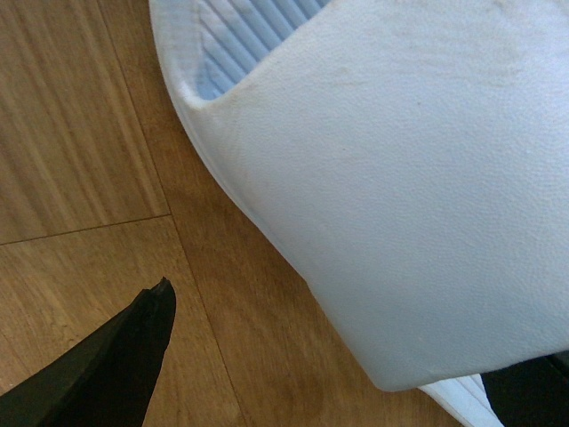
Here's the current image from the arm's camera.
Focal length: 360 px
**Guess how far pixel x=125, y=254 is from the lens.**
0.141 m

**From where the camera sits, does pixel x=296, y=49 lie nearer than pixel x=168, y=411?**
yes

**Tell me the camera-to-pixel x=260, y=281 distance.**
0.142 m

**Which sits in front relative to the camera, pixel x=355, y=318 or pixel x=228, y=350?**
pixel x=355, y=318

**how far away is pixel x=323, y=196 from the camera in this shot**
0.071 m

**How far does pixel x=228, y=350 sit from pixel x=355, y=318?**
0.098 m

